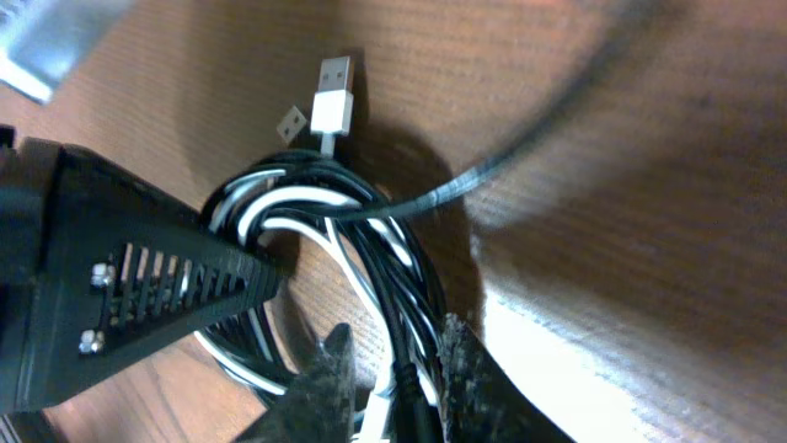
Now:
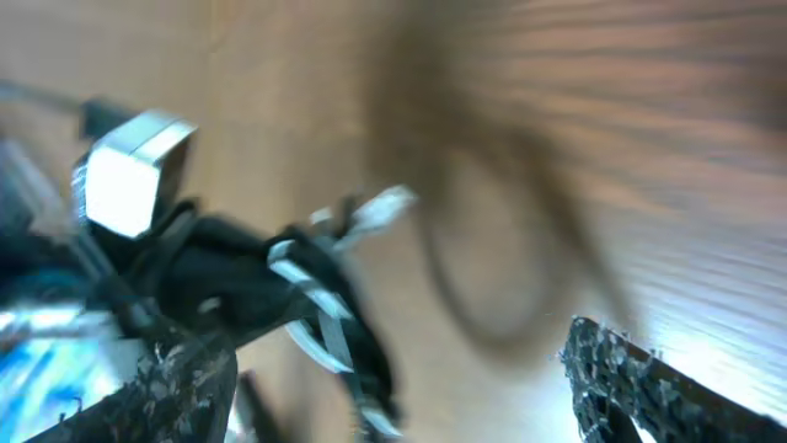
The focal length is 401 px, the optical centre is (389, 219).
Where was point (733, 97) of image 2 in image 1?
out of view
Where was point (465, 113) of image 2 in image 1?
out of view
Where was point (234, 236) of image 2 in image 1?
moved
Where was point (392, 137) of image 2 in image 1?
out of view
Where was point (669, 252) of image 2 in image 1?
out of view
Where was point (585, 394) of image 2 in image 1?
on the gripper
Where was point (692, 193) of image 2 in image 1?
out of view
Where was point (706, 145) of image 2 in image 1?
out of view
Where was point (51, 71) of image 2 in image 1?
out of view
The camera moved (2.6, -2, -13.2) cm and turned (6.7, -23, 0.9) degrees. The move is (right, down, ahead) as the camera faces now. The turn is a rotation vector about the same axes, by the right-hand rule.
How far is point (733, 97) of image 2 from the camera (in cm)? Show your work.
Match in image 1: out of view, so can't triangulate
Estimated depth ≈ 13.2 cm
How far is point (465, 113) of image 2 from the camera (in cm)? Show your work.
Match in image 1: out of view, so can't triangulate
Estimated depth ≈ 23.7 cm
